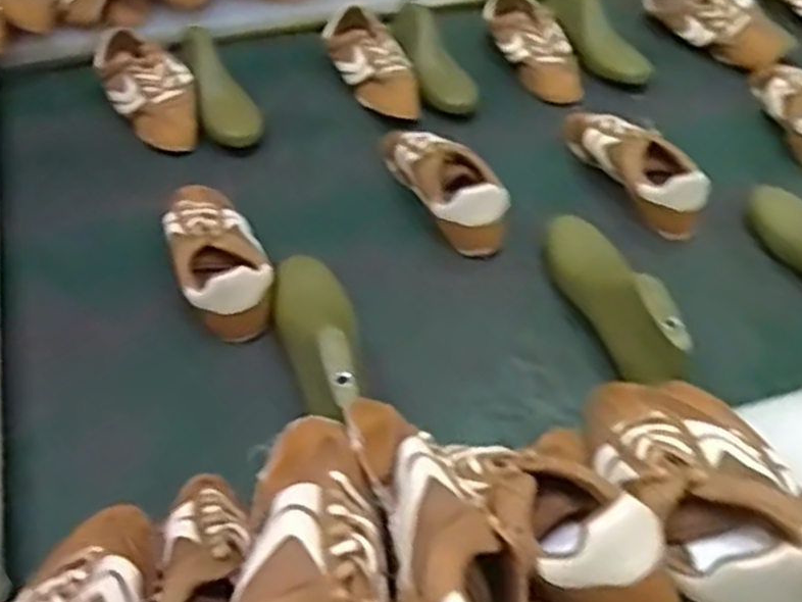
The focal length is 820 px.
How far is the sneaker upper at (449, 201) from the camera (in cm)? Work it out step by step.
Endpoints: (394, 130), (495, 253)
Actual span ≈ 19.3 cm
Span in pixels = √((495 - 394)² + (253 - 130)²) = 159 px
Distance = focal length · actual span / span in pixels = 820 · 19.3 / 159 = 99.5 cm
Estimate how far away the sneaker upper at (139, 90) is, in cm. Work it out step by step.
Endpoints: (102, 34), (197, 142)
Actual span ≈ 19.4 cm
Span in pixels = √((197 - 102)² + (142 - 34)²) = 144 px
Distance = focal length · actual span / span in pixels = 820 · 19.4 / 144 = 110.5 cm
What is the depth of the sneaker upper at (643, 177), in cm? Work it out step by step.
Endpoints: (570, 113), (693, 231)
Actual span ≈ 21.5 cm
Span in pixels = √((693 - 570)² + (231 - 113)²) = 170 px
Distance = focal length · actual span / span in pixels = 820 · 21.5 / 170 = 103.7 cm
